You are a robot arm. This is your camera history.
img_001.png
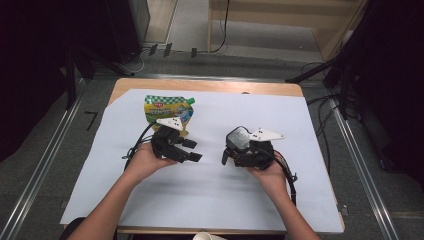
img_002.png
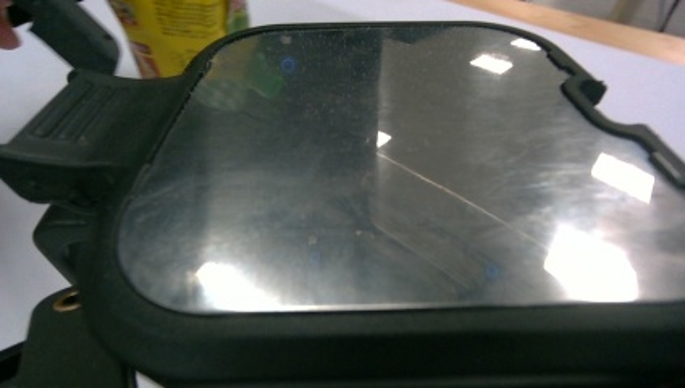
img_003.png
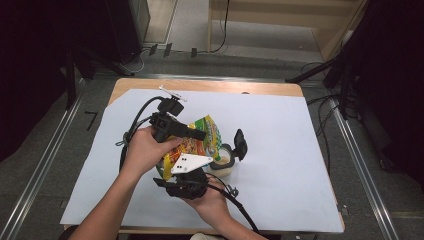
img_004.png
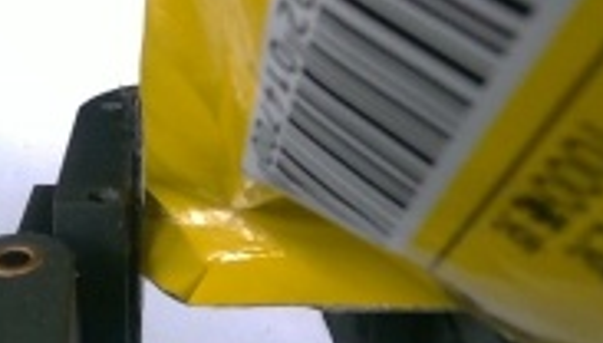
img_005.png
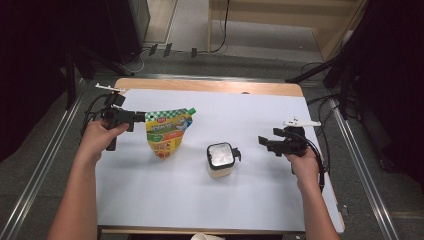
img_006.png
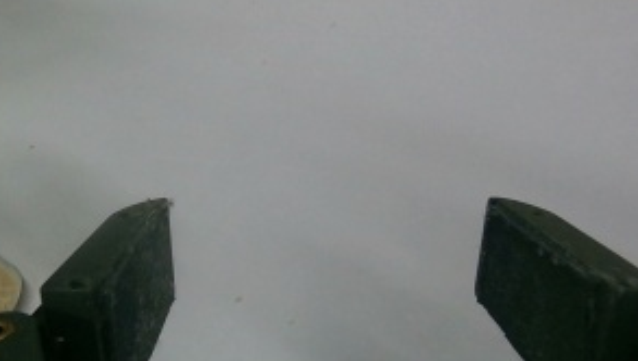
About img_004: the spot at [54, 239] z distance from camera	7.7 cm
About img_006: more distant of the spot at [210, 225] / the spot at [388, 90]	The spot at [388, 90]
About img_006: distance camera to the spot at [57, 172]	21.9 cm
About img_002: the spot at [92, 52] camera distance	14.3 cm
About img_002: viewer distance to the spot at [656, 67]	23.2 cm
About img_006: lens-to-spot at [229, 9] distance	28.0 cm
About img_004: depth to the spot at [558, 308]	6.4 cm
